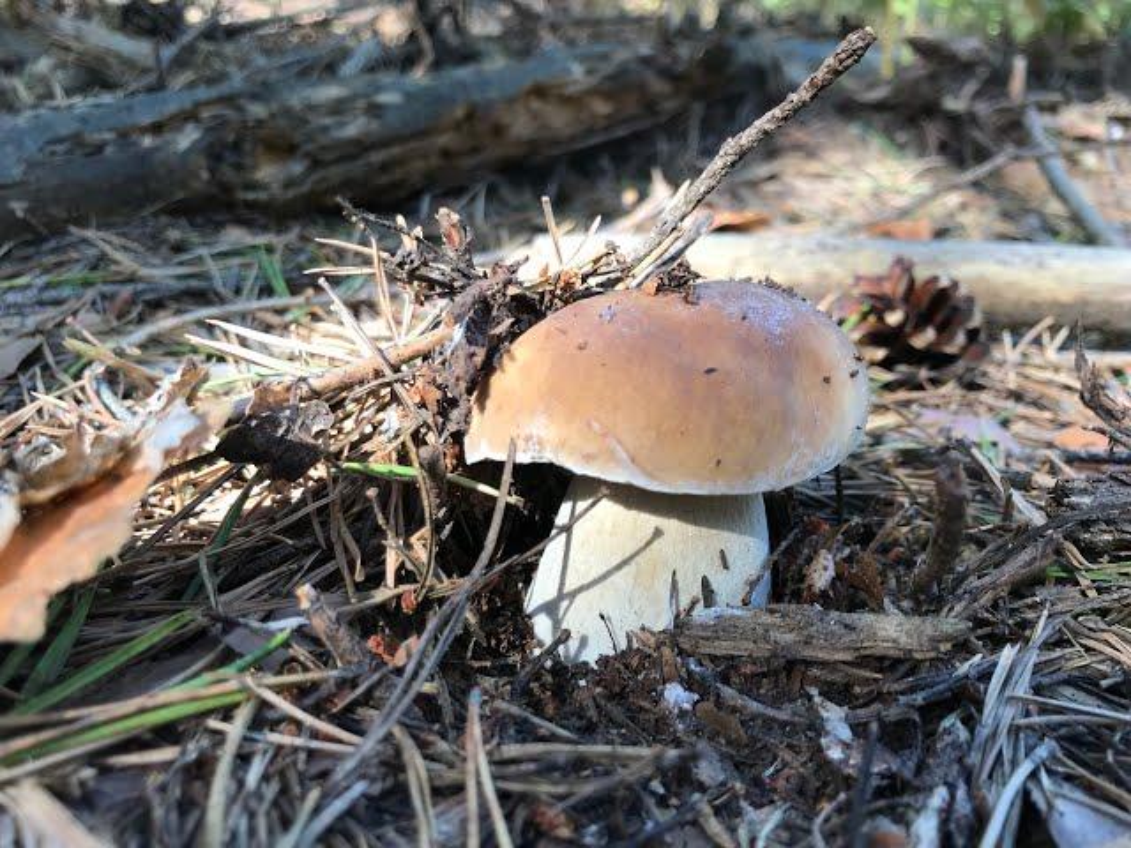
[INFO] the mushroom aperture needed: 0.086 metres.
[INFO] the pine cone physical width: 0.035 metres.
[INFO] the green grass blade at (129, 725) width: 0.003 metres.
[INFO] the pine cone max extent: 0.056 metres.
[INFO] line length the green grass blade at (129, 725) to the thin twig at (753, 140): 0.174 metres.
